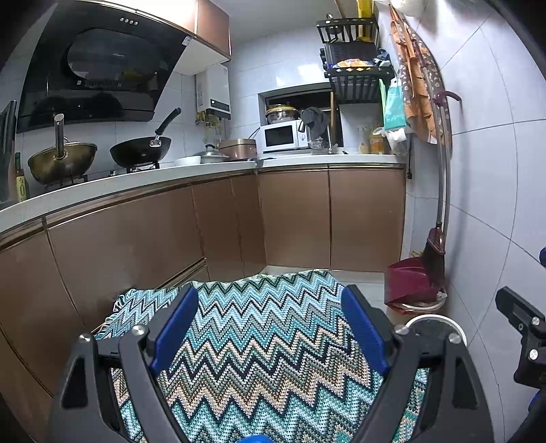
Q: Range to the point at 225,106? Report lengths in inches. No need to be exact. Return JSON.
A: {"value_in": 63}
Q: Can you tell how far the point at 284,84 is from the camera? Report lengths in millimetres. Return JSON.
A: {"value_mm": 1539}
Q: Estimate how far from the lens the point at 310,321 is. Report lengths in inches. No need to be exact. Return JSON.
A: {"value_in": 15}
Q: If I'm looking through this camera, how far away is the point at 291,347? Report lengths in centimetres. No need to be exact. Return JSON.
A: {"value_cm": 32}
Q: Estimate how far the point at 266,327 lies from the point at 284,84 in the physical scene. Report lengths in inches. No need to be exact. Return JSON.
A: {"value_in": 74}
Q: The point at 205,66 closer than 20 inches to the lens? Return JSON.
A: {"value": false}
